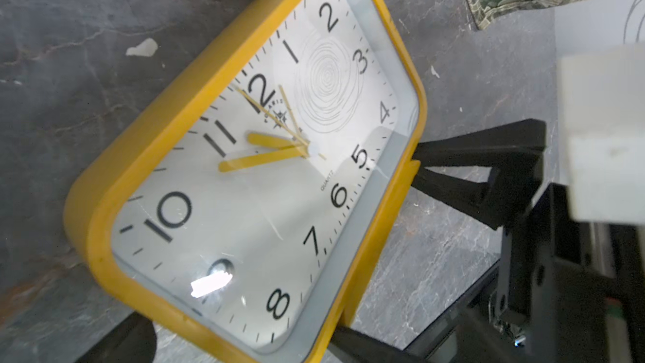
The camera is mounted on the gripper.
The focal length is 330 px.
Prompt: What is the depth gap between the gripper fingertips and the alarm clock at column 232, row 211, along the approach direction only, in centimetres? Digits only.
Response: 2.6

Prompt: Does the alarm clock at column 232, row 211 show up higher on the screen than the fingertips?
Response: yes

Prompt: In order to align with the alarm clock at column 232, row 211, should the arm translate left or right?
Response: left

